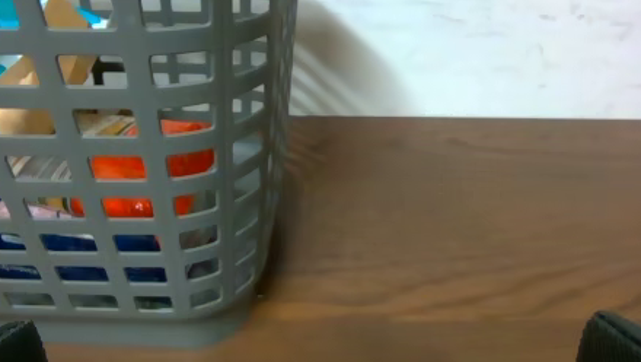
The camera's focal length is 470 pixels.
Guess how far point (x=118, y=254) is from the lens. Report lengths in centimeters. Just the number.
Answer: 24.0
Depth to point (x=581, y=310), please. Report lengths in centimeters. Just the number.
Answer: 33.3
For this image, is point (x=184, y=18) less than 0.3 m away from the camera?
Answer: No
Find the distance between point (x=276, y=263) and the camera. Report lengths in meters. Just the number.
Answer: 0.372
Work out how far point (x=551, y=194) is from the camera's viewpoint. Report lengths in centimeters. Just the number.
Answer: 46.6
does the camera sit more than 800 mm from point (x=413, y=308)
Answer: No
